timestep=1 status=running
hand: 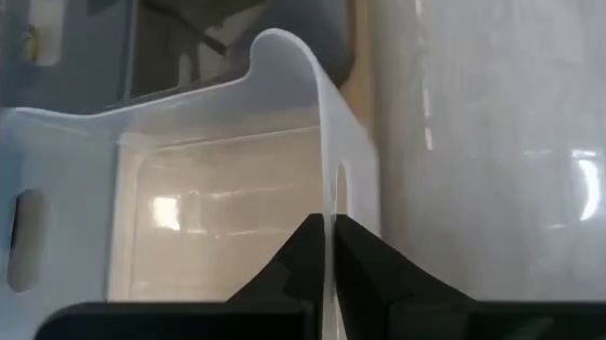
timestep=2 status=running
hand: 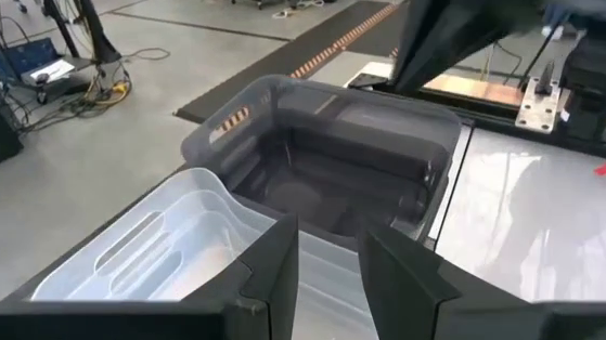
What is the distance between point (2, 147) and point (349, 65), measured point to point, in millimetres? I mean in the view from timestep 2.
2373
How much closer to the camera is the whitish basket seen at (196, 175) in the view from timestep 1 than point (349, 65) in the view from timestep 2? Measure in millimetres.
2517
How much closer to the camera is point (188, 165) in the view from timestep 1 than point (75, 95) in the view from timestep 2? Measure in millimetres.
2472
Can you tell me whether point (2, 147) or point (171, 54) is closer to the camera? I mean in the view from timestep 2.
point (2, 147)
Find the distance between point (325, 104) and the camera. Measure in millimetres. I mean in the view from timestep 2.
350
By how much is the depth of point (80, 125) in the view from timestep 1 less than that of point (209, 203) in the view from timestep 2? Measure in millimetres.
59
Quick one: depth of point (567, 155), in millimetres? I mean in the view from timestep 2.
514
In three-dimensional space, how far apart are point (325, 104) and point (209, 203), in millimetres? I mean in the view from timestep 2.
150
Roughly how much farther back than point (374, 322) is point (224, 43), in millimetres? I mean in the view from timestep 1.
206
